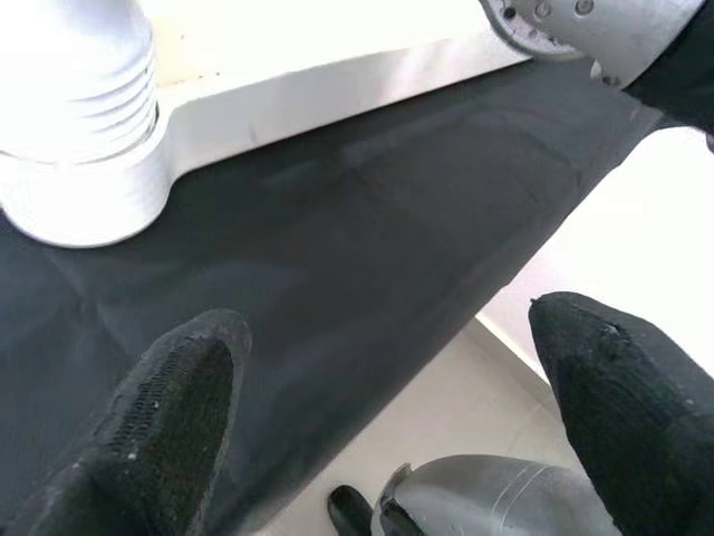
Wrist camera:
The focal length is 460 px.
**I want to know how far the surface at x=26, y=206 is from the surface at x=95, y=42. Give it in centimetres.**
6.2 cm

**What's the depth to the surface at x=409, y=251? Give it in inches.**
8.4 in

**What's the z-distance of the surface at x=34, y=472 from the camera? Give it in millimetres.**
126 mm

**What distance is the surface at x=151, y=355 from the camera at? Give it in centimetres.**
7.8 cm

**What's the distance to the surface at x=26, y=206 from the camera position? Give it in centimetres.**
14.9 cm

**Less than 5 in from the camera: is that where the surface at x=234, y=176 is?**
no

